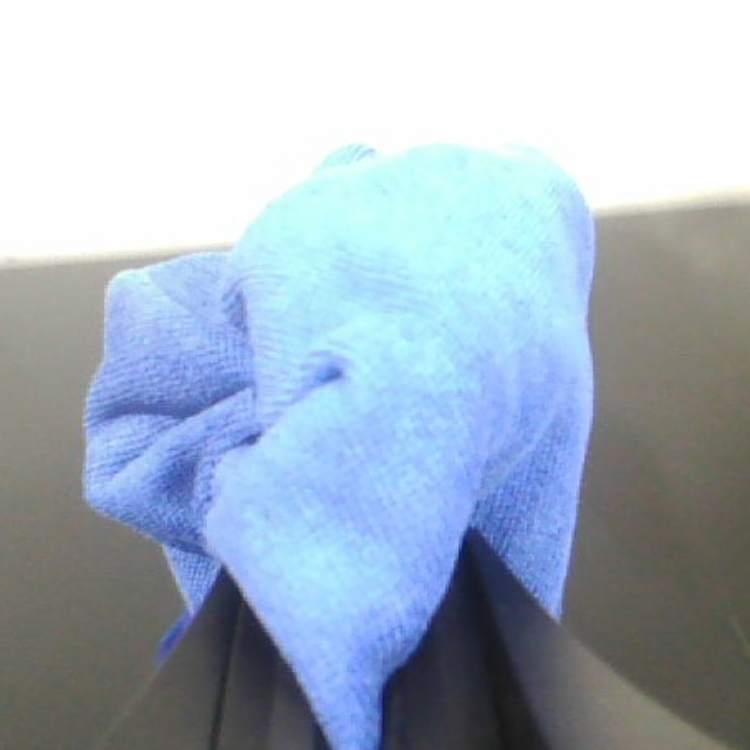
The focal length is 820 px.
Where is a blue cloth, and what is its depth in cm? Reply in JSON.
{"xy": [353, 388], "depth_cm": 9.4}
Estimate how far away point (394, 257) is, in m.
0.107
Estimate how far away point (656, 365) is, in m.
0.648
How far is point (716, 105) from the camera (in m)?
0.838
